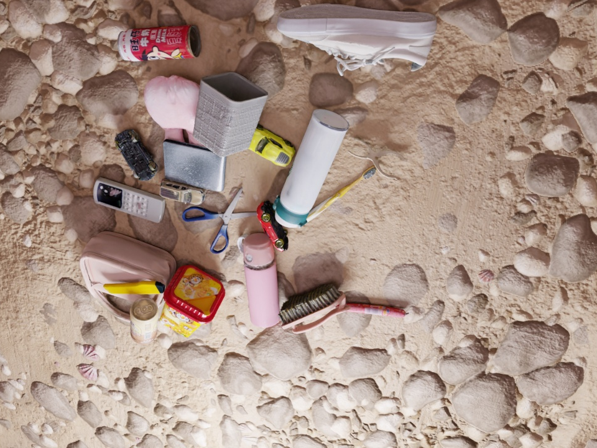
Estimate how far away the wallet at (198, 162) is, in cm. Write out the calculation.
Edges: (163, 158), (225, 173)
Actual size parallel to the image plane ≈ 12.1 cm
Apparent size = √((225 - 163)² + (173 - 158)²) = 64 px
Focal length ≈ 570 px
Depth = focal length · actual size / apparent size = 570 · 12.1 / 64 = 107.8 cm
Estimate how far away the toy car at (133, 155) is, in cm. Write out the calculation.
Edges: (123, 130), (151, 179)
Actual size parallel to the image plane ≈ 10.8 cm
Apparent size = √((151 - 123)² + (179 - 130)²) = 56 px
Depth = focal length · actual size / apparent size = 570 · 10.8 / 56 = 109.9 cm
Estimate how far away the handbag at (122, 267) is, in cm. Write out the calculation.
Edges: (108, 310), (167, 251)
Actual size parallel to the image plane ≈ 18.5 cm
Apparent size = √((167 - 108)² + (310 - 251)²) = 83 px
Depth = focal length · actual size / apparent size = 570 · 18.5 / 83 = 127.0 cm
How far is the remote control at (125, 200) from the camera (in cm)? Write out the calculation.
Edges: (93, 188), (164, 211)
Actual size parallel to the image plane ≈ 15.4 cm
Apparent size = √((164 - 93)² + (211 - 188)²) = 75 px
Depth = focal length · actual size / apparent size = 570 · 15.4 / 75 = 117.0 cm
